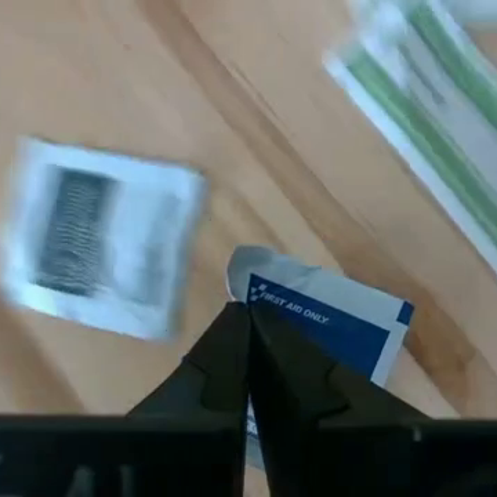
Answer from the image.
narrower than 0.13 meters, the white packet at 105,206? Yes
